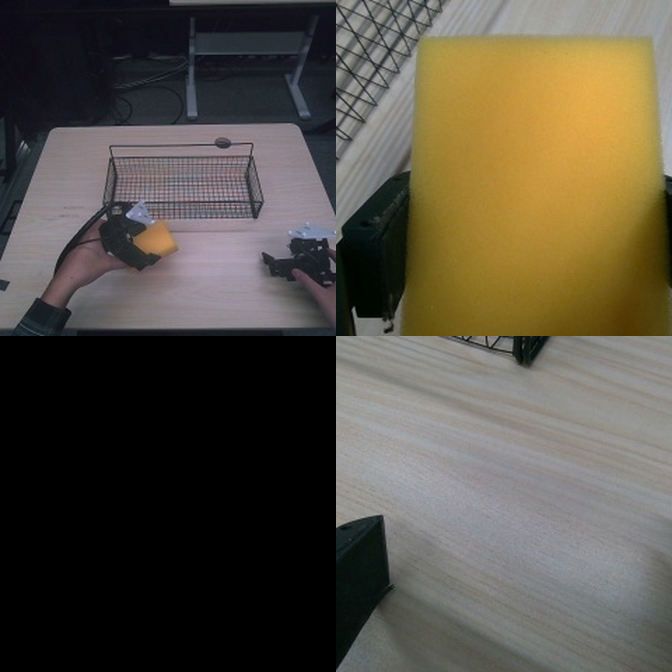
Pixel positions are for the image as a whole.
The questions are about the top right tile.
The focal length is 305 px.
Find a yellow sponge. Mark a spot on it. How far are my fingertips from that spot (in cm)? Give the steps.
Where the fingertips would meet: at (528, 188), depth: about 11.4 cm
Yellow sponge: at (535, 189), depth: about 7.7 cm
Forward = object depth - fingertip depth = 7.7 - 11.4 = -3.7 cm
Right of the fingertips: about -0.1 cm
Down from the fingertips: about -0.2 cm
Straight-line distance = sqrt(forward^2 + right^2 + down^2) = sqrt((-3.7)^2 + (-0.1)^2 + (-0.2)^2) = 3.7 cm
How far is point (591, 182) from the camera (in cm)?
7.8
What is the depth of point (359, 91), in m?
0.194
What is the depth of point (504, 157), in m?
0.078
